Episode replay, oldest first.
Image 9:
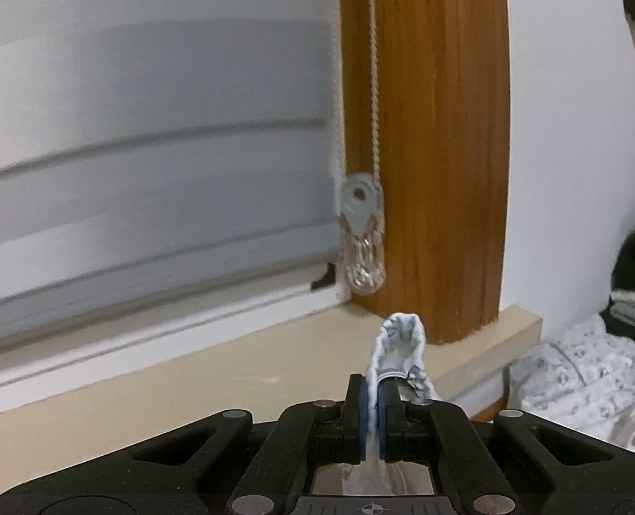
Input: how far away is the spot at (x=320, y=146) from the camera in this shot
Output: Depth: 307 mm.
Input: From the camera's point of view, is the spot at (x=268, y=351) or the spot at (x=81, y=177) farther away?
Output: The spot at (x=268, y=351), it's more distant.
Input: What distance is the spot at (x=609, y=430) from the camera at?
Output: About 293 mm from the camera.
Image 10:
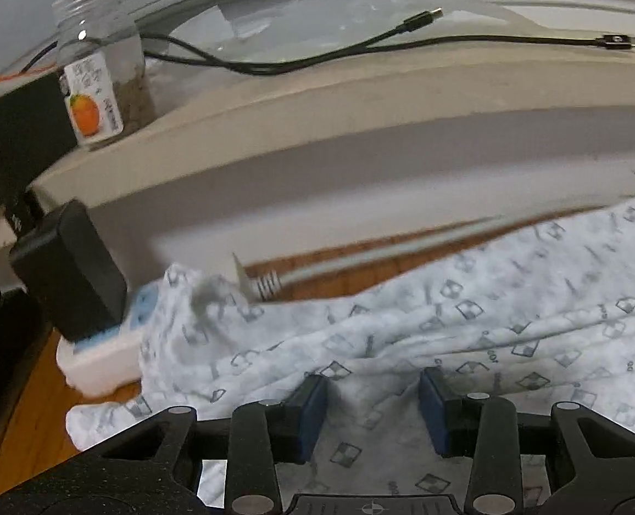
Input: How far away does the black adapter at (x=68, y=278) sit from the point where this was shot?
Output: 184 mm or so.
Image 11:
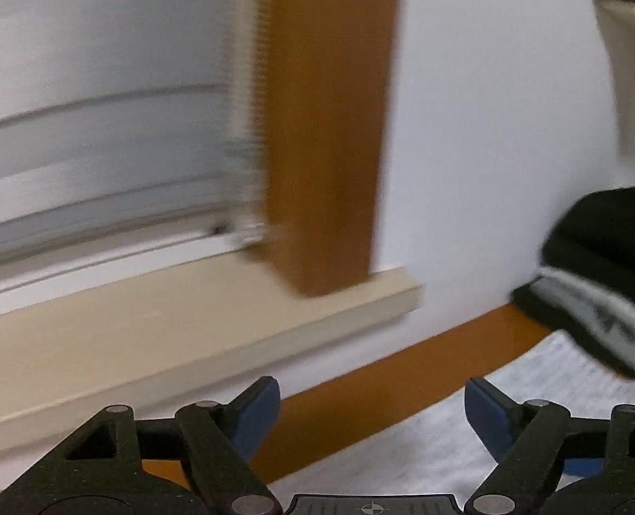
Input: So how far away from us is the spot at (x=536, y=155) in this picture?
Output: Close to 433 mm.
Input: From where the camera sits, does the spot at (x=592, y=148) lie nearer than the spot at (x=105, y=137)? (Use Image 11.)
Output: no
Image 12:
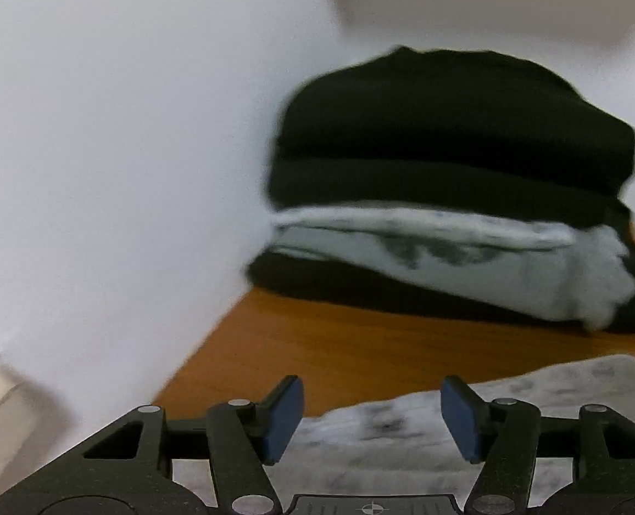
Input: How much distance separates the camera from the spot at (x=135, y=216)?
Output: I'd say 251 mm.
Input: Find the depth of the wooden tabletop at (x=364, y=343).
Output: Approximately 306 mm.
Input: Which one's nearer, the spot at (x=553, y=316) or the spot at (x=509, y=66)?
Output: the spot at (x=553, y=316)
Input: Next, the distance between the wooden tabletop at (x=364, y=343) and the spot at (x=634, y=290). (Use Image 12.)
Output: My estimate is 233 mm.
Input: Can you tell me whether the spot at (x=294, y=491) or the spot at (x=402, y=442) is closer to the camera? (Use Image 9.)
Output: That's the spot at (x=294, y=491).
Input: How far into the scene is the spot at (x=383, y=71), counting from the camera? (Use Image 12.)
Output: Roughly 395 mm.
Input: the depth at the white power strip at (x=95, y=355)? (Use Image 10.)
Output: Estimated at 196 mm.
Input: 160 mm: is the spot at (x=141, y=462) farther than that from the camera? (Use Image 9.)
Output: no
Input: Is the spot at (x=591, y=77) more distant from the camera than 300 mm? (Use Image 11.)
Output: yes
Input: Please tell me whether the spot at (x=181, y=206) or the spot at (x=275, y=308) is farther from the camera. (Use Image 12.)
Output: The spot at (x=275, y=308) lies farther out.
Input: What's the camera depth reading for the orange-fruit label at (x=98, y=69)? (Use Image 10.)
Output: Approximately 172 mm.
